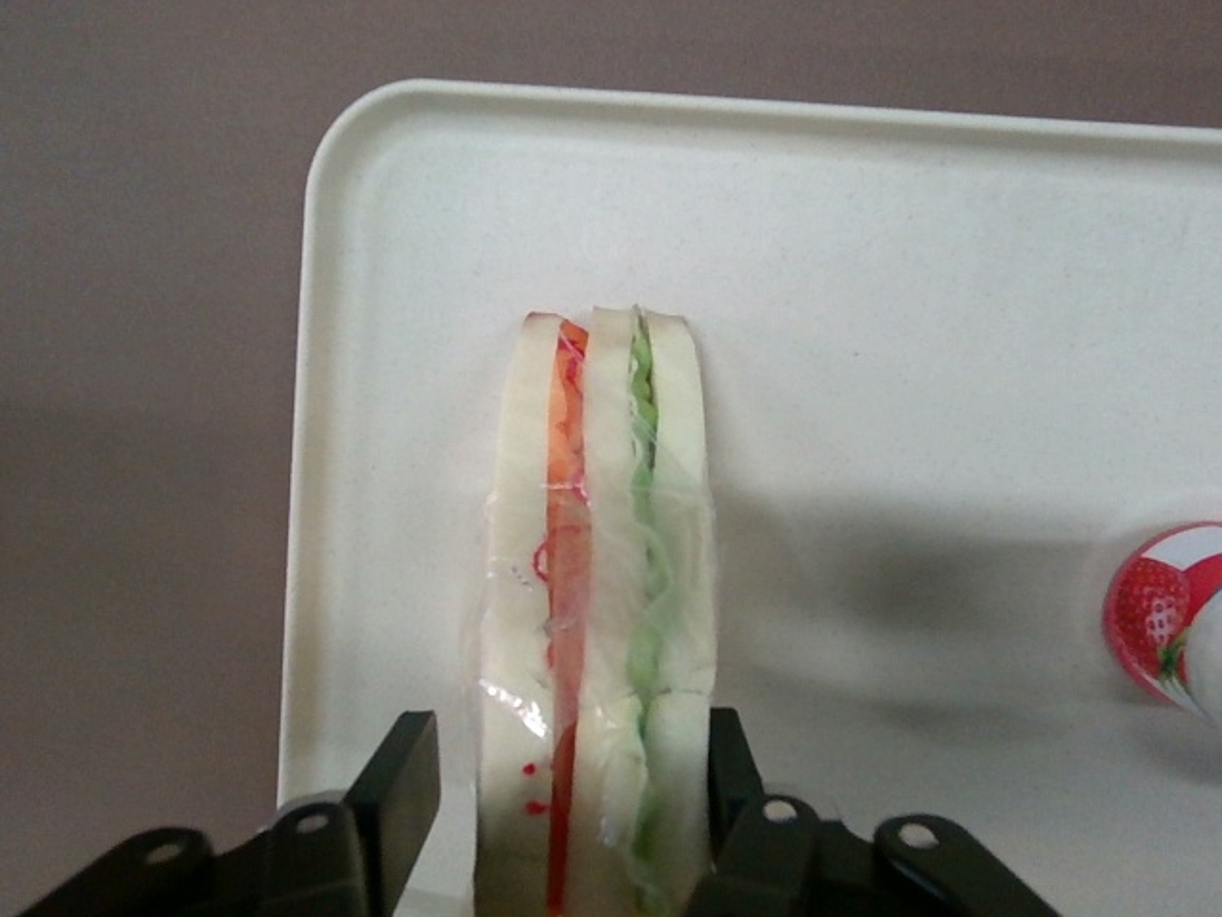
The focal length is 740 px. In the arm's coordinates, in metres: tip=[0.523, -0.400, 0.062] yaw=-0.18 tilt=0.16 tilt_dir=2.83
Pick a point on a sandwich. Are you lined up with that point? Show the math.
Sandwich: pixel (594, 631)
Spot straight below the gripper: (561, 706)
Gap right in the image ≈ 0.012 m
Gap up in the image ≈ 0.028 m
Image right, in the arm's axes = (cos(yaw), sin(yaw)) = (cos(-0.18), sin(-0.18)) = (0.984, -0.179)
Image up, in the arm's axes = (-sin(yaw), cos(yaw)) = (0.179, 0.984)
Move = gap right × image right + gap up × image up = 0.012 × (0.984, -0.179) + 0.028 × (0.179, 0.984) = (0.017, 0.025) m
Goal = tip + move = (0.523, -0.400) + (0.017, 0.025) = (0.540, -0.375) m
Length of the move = √(0.017² + 0.025²) = 0.030 m
Lined up (within 0.02 m)? 0.030 ≥ 0.02, so no
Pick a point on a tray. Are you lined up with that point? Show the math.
Tray: pixel (915, 285)
Spot straight below the gripper: (561, 706)
Gap right in the image ≈ 0.084 m
Gap up in the image ≈ 0.095 m
Image right, in the arm's axes = (cos(yaw), sin(yaw)) = (cos(-0.18), sin(-0.18)) = (0.984, -0.179)
Image up, in the arm's axes = (-sin(yaw), cos(yaw)) = (0.179, 0.984)
Move = gap right × image right + gap up × image up = 0.084 × (0.984, -0.179) + 0.095 × (0.179, 0.984) = (0.100, 0.078) m
Goal = tip + move = (0.523, -0.400) + (0.100, 0.078) = (0.623, -0.322) m
Length of the move = √(0.100² + 0.078²) = 0.127 m
Lined up (within 0.02 m)? 0.127 ≥ 0.02, so no
